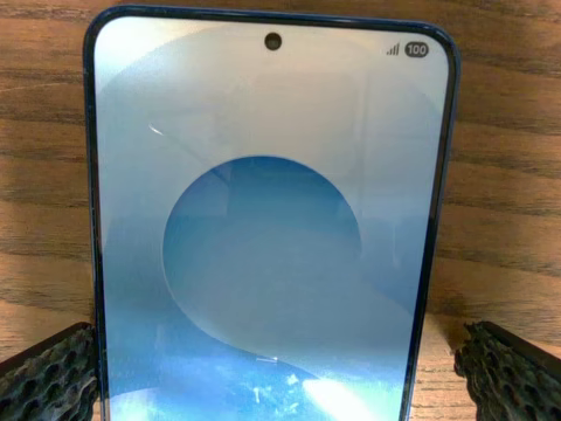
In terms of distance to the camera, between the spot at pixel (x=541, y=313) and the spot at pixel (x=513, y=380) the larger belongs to the spot at pixel (x=541, y=313).
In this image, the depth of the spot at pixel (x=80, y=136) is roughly 8.5 cm.
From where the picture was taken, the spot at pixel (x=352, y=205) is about 8.6 cm away.
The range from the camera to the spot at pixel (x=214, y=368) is 9.2 cm.
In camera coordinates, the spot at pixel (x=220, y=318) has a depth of 9.0 cm.
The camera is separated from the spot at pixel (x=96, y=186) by 8.3 cm.
